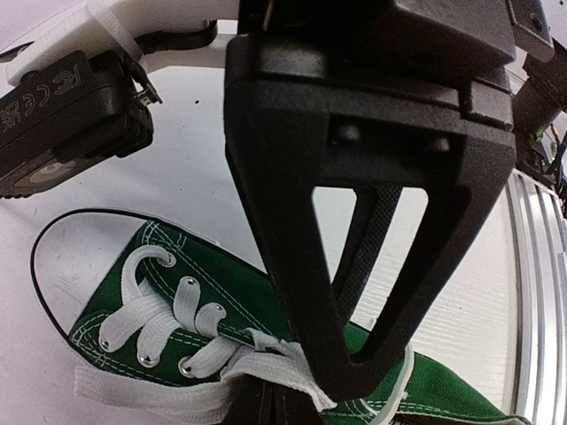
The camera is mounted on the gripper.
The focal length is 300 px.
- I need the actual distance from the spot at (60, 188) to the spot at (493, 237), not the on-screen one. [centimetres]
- Approx. 35.5 cm
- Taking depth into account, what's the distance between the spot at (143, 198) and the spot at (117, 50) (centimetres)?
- Approx. 14.2 cm
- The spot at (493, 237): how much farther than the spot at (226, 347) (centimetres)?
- Approx. 11.9 cm
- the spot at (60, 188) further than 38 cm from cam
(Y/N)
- N
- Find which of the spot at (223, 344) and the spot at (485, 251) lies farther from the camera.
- The spot at (485, 251)
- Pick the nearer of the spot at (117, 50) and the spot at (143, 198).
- The spot at (117, 50)
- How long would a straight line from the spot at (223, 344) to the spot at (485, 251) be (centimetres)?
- Approx. 22.3 cm
